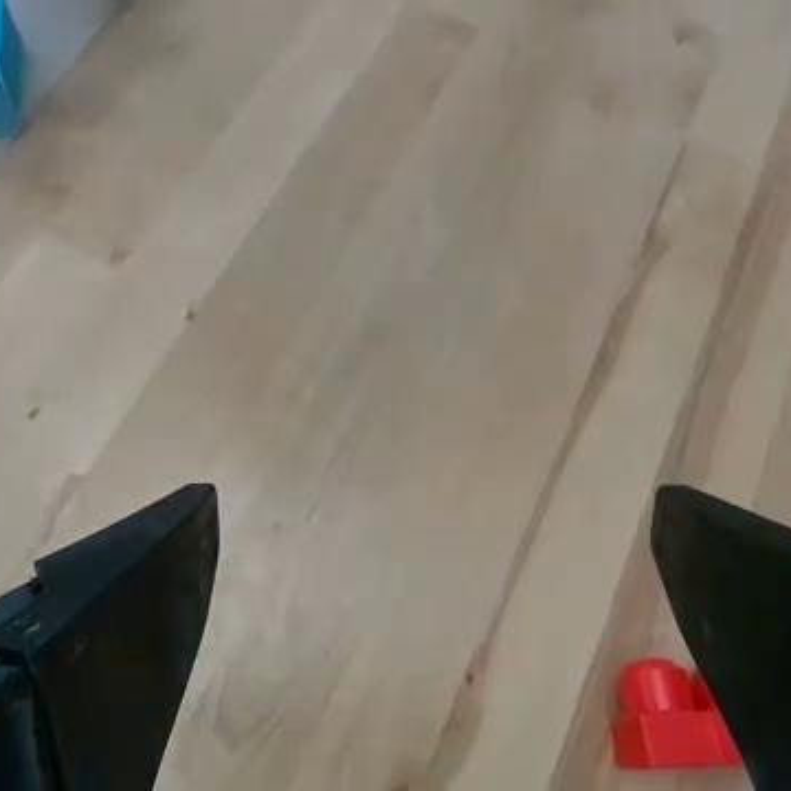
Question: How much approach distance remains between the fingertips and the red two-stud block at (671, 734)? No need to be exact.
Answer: 12 centimeters

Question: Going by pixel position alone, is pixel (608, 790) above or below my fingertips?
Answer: below

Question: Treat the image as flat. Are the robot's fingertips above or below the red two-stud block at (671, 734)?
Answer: above

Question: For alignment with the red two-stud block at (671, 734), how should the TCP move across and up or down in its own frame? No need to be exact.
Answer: 11 centimeters to the right / 16 centimeters down

